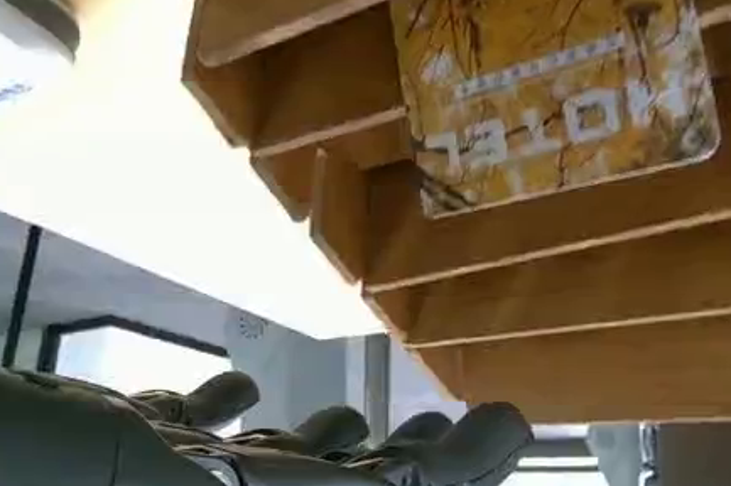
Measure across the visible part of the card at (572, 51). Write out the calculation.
True size ≈ 5.4 cm
Edges: (400, 89), (697, 24)
Apparent size = √((697 − 400)² + (89 − 24)²) = 304 px
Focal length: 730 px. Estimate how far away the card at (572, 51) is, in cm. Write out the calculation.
Distance from the camera = focal length × true size / apparent size = 730 × 5.4 / 304 = 13.0 cm
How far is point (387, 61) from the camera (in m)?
0.16
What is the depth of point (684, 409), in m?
0.19
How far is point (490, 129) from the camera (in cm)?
13.5
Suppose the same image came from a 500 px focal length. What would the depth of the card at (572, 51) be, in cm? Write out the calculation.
Distance from the camera = focal length × true size / apparent size = 500 × 5.4 / 304 = 8.9 cm
